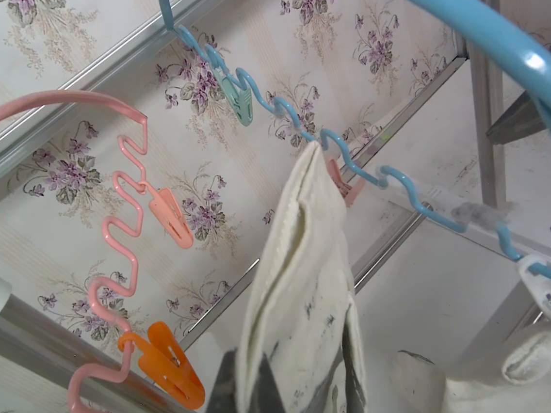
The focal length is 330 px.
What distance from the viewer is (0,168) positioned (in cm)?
31.0

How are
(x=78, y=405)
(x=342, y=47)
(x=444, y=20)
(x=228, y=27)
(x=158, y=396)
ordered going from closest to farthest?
(x=444, y=20) < (x=78, y=405) < (x=158, y=396) < (x=228, y=27) < (x=342, y=47)

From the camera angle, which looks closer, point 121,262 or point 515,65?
point 515,65

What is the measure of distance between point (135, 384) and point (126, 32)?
374 millimetres

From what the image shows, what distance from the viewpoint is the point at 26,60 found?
33.5 centimetres

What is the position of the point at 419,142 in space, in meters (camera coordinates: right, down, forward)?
(0.259, -0.111, 0.614)

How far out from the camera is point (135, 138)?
0.434 meters

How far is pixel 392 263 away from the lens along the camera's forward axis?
485 mm

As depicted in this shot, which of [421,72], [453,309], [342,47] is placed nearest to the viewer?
[453,309]

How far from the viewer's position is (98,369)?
0.549ft

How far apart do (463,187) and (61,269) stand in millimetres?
589

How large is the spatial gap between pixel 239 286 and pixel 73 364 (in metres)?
0.420

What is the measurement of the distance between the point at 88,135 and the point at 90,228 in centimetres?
12.1

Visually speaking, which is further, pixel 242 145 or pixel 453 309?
pixel 242 145

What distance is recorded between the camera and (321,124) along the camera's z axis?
626mm

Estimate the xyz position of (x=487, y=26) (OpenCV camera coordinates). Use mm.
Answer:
(63, -51, 101)

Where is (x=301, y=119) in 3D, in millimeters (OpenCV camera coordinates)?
(45, -151, 596)

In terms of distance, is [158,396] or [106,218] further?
[106,218]

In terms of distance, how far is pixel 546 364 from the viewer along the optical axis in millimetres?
220

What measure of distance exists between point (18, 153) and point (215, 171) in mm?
269

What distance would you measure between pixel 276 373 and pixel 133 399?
0.474 ft

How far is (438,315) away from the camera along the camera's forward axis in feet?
1.377

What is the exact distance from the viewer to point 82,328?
0.473 metres
